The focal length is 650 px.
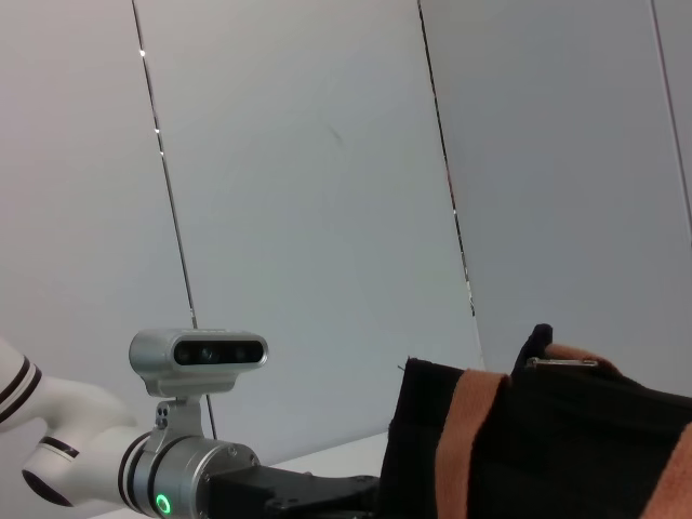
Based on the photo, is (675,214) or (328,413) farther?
(328,413)

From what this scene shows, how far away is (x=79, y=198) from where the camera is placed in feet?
2.60

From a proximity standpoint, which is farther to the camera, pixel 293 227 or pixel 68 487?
pixel 293 227

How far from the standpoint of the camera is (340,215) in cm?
90.8

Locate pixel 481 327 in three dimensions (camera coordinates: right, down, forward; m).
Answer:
(0.187, 0.097, 0.957)

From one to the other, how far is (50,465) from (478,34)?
67.5 cm

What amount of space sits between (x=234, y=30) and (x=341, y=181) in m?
0.24

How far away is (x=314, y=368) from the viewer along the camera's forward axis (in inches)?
35.53

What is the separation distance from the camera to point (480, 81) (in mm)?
846

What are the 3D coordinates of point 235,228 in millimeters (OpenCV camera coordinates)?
(-155, -43, 860)

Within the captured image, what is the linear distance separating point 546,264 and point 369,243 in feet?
0.81

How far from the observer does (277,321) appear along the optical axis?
2.897ft

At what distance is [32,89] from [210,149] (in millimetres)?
212

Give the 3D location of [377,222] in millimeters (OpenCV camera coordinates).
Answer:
(35, -55, 927)

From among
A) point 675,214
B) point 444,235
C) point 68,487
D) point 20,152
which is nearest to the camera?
point 68,487

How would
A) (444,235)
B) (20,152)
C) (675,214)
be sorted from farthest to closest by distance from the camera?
(444,235) > (20,152) > (675,214)

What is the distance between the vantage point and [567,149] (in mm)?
739

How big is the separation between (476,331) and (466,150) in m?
0.27

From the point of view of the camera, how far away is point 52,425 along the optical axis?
48.7 centimetres

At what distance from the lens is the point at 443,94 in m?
0.92

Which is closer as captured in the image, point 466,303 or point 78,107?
point 78,107

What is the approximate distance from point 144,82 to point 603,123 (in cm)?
54.0

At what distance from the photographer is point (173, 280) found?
0.83 m
